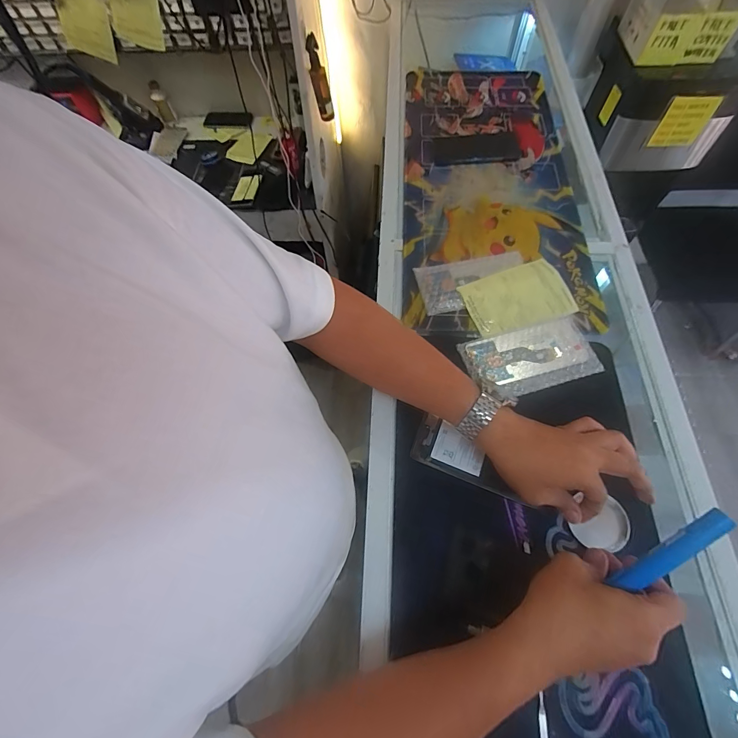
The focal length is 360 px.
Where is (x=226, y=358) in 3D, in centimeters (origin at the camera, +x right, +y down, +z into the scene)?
(-10.9, -0.8, 27.8)

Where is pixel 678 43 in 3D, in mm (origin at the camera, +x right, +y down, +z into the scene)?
(734, -772, 859)

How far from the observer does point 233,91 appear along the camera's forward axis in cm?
126.6

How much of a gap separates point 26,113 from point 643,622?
0.516 metres

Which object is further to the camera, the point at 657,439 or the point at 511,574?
the point at 657,439

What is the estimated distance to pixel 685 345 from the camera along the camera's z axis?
1.771 m

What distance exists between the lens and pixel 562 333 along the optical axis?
20.33 inches

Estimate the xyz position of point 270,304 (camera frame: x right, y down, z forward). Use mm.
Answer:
(-91, -60, 336)

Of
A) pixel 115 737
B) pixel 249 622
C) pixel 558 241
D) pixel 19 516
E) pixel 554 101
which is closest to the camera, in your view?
pixel 19 516

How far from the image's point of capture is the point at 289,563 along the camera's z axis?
308mm

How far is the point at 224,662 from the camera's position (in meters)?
0.242

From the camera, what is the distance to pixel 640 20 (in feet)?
2.860

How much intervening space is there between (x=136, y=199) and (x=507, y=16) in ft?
4.175

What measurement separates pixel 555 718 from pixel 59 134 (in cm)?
59.3

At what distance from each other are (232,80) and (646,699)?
1759 millimetres

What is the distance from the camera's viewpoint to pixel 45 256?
6.97 inches

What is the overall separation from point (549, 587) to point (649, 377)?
36.9cm

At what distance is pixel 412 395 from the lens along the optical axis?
0.401 meters

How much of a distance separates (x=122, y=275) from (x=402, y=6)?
4.079 ft

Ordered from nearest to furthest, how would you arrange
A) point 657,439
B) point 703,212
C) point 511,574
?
point 511,574
point 657,439
point 703,212

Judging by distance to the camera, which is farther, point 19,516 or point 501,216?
point 501,216

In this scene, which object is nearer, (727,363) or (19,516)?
(19,516)

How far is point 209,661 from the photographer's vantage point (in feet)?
0.761
